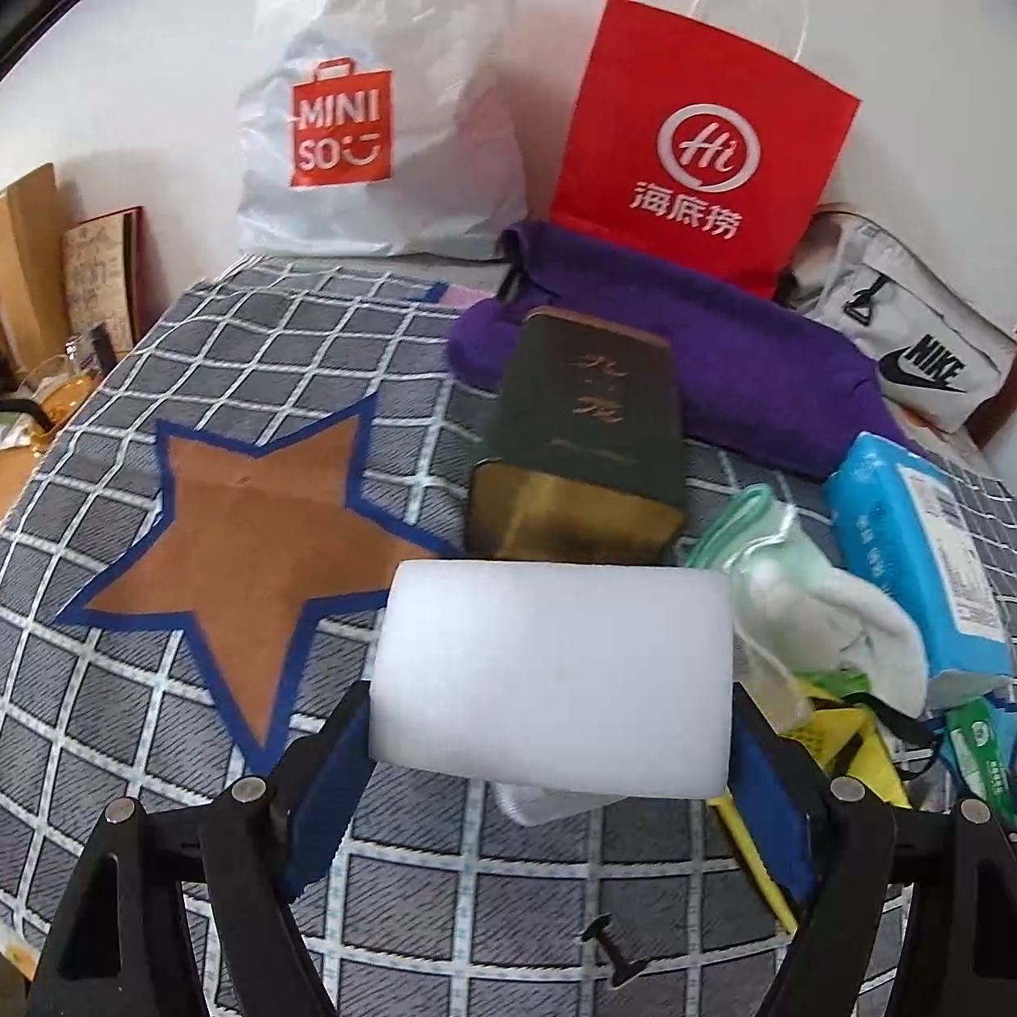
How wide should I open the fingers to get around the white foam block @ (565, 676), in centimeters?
Best guess: 4.7 cm.
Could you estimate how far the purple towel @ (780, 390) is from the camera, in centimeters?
Somewhere near 35.2 cm.
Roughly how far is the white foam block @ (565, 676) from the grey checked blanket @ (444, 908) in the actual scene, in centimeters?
The distance is about 10.6 cm.
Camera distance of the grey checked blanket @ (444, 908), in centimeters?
Maybe 13.1 cm.
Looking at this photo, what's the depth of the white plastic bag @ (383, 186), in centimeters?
Approximately 26.8 cm.
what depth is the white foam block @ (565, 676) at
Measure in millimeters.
It's 95 mm away.
